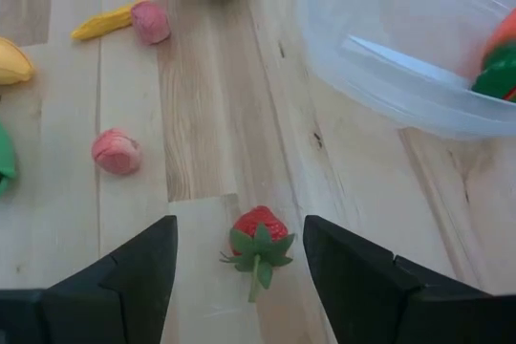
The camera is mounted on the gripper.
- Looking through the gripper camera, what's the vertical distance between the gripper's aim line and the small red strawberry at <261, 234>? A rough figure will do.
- 29 millimetres down
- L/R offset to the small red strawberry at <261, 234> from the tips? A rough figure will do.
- 14 millimetres to the right
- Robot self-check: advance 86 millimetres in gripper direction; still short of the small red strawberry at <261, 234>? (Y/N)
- N
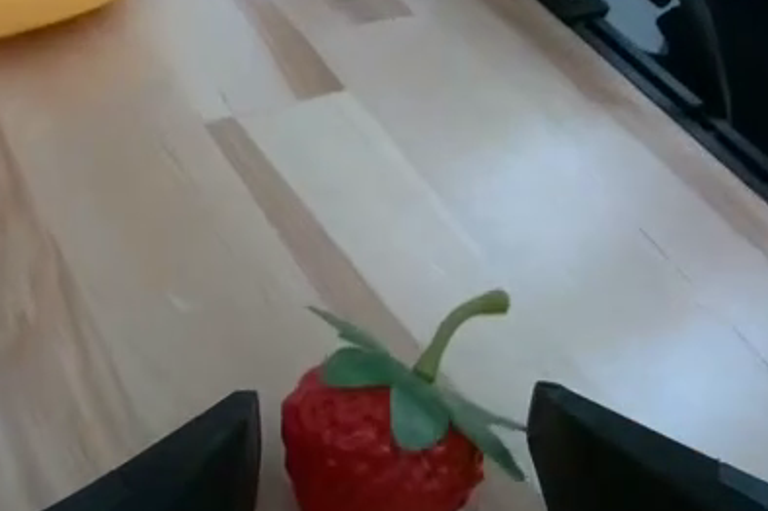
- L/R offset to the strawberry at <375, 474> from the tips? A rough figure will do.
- 4 millimetres to the left
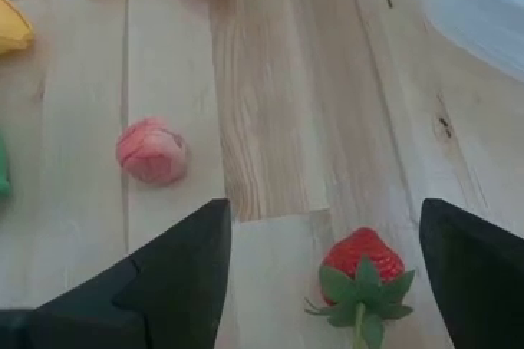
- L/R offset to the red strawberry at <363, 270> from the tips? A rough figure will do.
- 17 millimetres to the right
